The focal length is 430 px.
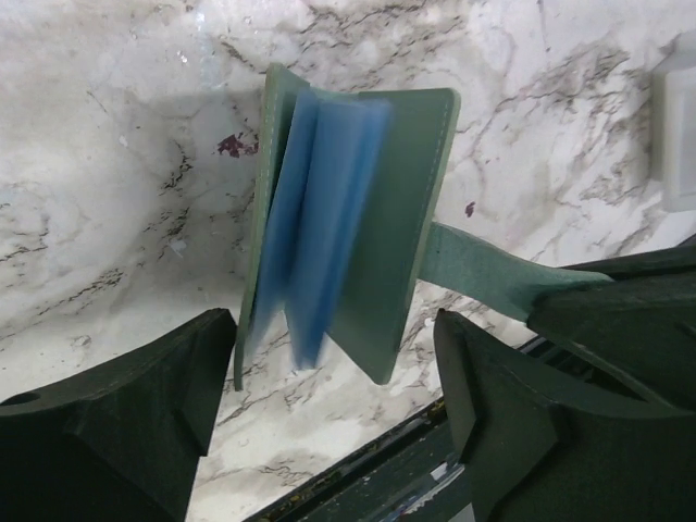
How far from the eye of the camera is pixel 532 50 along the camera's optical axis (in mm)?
246

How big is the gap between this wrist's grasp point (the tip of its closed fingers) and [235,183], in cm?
7.5

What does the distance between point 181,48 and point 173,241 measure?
7.3 cm

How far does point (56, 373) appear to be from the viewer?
0.166 m

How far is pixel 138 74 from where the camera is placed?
147 mm

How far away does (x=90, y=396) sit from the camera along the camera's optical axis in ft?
0.244

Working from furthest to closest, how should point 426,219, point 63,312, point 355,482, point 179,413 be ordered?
point 355,482, point 63,312, point 426,219, point 179,413

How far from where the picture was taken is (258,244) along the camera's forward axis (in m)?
0.123

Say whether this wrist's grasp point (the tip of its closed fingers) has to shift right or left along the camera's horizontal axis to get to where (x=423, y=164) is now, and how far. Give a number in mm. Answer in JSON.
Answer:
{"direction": "right", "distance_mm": 28}

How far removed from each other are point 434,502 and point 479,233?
23.9 cm

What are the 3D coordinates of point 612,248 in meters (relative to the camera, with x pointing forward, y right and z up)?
(0.386, 0.238, 0.016)

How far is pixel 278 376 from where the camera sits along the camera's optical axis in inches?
8.97

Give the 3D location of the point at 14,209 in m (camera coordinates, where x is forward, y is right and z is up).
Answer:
(0.142, -0.113, 0.019)

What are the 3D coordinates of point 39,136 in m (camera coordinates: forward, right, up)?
(0.139, -0.103, 0.043)

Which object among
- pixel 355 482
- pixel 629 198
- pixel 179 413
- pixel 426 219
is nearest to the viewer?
pixel 179 413

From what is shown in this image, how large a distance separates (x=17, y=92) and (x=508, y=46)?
0.228 meters

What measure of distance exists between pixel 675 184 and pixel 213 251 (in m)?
0.361

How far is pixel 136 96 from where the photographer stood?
0.490 ft

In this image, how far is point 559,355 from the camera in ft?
1.269

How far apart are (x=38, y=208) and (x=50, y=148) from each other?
21 mm

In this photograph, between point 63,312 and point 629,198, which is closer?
point 63,312

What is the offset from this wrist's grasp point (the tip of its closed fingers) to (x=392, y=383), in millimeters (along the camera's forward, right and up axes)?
(131, 33, -58)

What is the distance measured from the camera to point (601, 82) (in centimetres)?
29.3

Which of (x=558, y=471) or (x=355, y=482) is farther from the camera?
(x=355, y=482)

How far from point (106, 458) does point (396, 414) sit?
24.4 centimetres

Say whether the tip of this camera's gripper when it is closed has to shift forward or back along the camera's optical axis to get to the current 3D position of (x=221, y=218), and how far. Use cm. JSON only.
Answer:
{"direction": "forward", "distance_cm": 3.2}

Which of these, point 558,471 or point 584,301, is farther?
point 584,301
